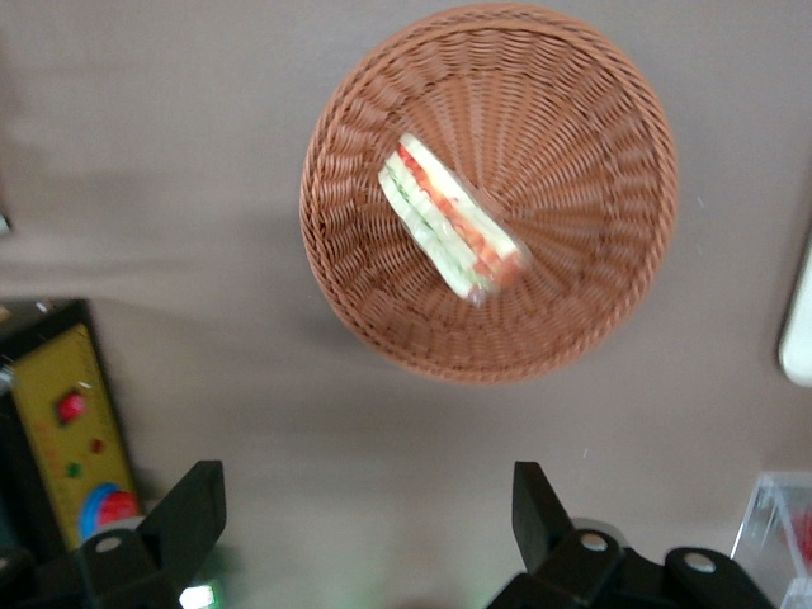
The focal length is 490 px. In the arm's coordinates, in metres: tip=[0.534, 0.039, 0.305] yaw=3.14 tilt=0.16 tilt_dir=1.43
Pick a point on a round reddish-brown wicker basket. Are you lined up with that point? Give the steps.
Round reddish-brown wicker basket: at (517, 94)
Going straight down, the gripper lands at: (401, 264)
Error right in the picture ≈ 0.095 m
Error up in the picture ≈ 0.138 m
Picture right, in the arm's axes = (cos(yaw), sin(yaw)) = (cos(3.14), sin(3.14)) = (-1.000, 0.002)
Picture up, in the arm's axes = (-sin(yaw), cos(yaw)) = (-0.002, -1.000)
Move = error right × picture right + error up × picture up = 0.095 × (-1.000, 0.002) + 0.138 × (-0.002, -1.000) = (-0.095, -0.138) m
Target = tip + move = (0.534, 0.039) + (-0.095, -0.138) = (0.439, -0.099) m
Length of the move = √((-0.095)² + (-0.138)²) = 0.168 m
Lined up (within 0.02 m)? 0.168 ≥ 0.02, so no
